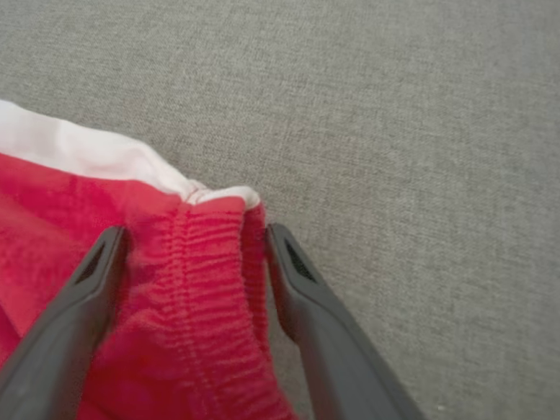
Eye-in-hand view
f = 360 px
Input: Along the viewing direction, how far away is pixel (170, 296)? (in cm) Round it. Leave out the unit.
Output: 8
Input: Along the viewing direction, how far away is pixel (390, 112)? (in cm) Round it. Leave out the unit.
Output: 13
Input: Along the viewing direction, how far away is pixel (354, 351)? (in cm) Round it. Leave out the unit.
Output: 7
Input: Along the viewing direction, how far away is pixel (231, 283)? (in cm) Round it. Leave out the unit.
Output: 9
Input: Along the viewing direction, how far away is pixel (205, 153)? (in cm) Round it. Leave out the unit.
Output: 13
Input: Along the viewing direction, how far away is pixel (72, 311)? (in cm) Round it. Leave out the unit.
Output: 7
